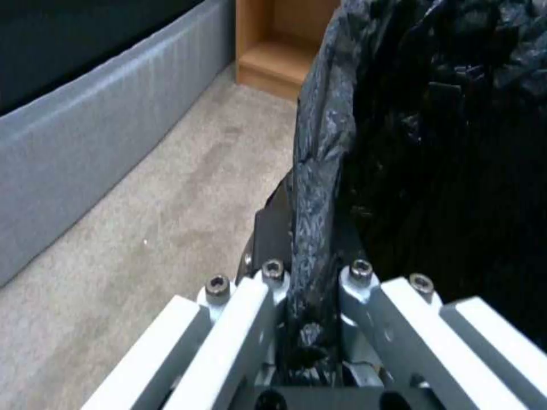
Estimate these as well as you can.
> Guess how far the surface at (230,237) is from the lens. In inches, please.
about 22.9 in
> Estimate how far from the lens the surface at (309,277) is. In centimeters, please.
about 9.1 cm
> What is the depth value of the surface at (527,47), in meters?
about 0.147 m
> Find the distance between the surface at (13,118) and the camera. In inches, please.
about 17.0 in
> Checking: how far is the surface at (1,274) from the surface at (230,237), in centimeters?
about 38.2 cm
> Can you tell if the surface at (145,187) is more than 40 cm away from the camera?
yes
